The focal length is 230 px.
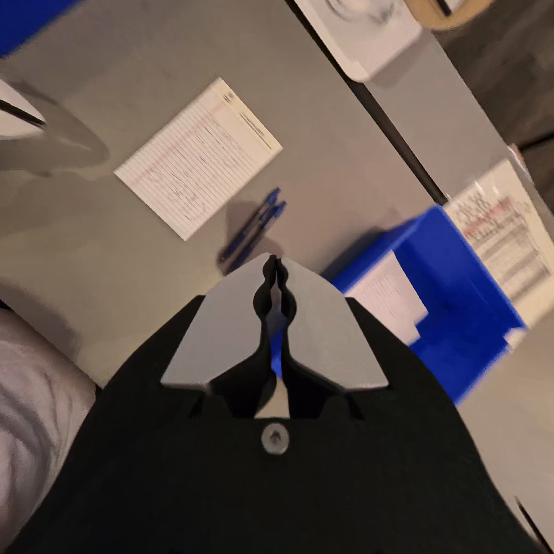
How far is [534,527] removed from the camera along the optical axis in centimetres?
32.2

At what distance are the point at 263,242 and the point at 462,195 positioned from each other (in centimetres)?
36.1

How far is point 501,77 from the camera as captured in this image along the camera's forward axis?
4.060ft

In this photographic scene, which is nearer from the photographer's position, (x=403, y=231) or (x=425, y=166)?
(x=403, y=231)

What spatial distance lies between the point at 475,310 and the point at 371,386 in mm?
406

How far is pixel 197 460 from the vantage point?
4.5cm

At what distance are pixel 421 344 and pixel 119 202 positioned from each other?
518 mm

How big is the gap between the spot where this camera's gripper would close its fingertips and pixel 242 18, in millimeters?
417

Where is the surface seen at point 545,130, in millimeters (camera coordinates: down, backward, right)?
(-815, -1291, 1491)

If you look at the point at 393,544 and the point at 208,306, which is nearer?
the point at 393,544

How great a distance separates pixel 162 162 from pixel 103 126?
3.36 inches

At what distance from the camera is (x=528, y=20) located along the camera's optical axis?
49.23 inches

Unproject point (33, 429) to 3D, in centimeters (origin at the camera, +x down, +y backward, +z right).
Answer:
(20.0, -30.5, -32.0)

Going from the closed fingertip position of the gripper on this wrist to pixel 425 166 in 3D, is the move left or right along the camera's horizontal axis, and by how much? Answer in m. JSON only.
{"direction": "right", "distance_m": 0.254}

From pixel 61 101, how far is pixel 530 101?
2.057 m

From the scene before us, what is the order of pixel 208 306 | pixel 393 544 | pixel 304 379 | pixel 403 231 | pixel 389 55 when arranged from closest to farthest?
pixel 393 544, pixel 304 379, pixel 208 306, pixel 403 231, pixel 389 55

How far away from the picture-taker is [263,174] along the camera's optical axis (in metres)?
0.352

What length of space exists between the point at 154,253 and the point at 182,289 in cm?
6.4

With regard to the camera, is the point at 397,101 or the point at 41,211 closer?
the point at 41,211

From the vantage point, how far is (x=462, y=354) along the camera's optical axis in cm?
33.7

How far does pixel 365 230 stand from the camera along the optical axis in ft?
1.256

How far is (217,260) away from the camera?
0.347m

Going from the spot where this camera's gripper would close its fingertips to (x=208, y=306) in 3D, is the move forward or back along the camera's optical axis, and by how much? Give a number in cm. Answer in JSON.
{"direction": "back", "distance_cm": 5.4}

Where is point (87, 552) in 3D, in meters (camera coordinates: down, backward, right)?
(0.042, -0.035, -0.029)

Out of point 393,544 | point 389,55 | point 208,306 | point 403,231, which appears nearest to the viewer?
point 393,544

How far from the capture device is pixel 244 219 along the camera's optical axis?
0.350 metres

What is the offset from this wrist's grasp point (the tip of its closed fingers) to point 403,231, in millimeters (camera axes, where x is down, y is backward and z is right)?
(-47, -151, 160)
